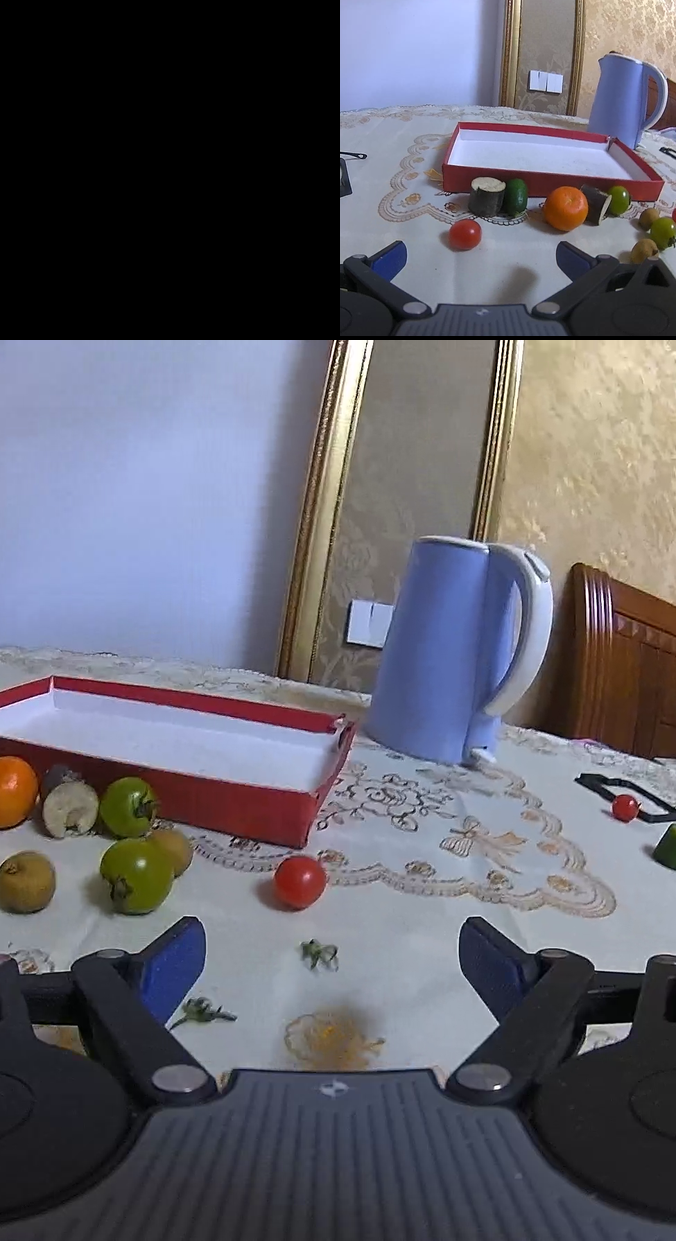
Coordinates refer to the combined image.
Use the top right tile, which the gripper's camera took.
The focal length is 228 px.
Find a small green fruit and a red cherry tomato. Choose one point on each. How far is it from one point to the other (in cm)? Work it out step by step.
Small green fruit: pixel (516, 196), depth ~ 22.4 cm
Red cherry tomato: pixel (464, 234), depth ~ 17.7 cm
Gap across the image ~ 5.6 cm
Depth gap = 22.4 - 17.7 = 4.7 cm
Straight-line distance = sqrt(gap across the image**2 + depth gap**2) = sqrt(5.6**2 + 4.7**2) = 7.3 cm
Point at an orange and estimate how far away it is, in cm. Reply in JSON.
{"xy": [565, 208], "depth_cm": 19.8}
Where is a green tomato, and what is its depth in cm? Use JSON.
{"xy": [618, 200], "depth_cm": 22.6}
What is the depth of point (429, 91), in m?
0.911
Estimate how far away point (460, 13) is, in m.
0.765
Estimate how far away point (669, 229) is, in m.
0.173
